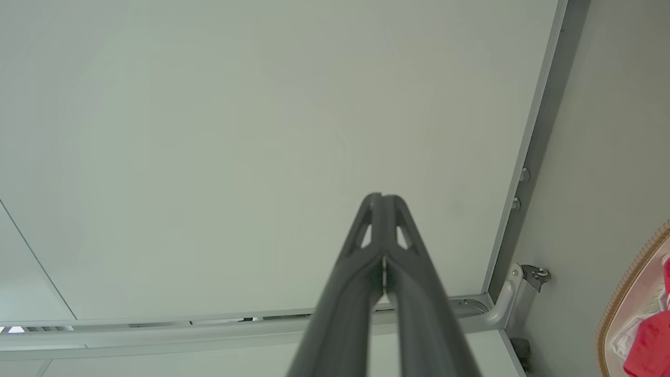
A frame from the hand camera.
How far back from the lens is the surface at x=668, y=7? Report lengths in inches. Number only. 17.1
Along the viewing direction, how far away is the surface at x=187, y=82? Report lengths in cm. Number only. 66.3
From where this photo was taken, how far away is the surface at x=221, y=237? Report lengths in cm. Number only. 85.2
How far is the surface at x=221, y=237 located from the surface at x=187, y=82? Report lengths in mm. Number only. 367
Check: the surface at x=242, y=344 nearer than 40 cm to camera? nope
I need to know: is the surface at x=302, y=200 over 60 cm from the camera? yep
